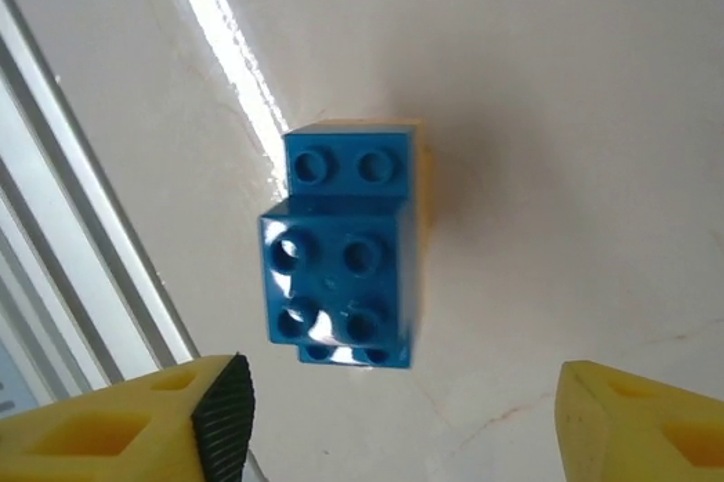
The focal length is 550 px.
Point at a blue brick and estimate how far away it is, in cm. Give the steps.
Location: (335, 160)
Edge pixels: (287, 160), (413, 162)
Span in pixels = √((413 − 287)² + (162 − 160)²) = 126 px
True span ≈ 3.1 cm
Depth = focal length × true span / span in pixels = 550 × 3.1 / 126 = 13.5 cm
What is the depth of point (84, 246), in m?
0.242
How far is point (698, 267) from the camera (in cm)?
20.3
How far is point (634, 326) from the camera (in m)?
0.212
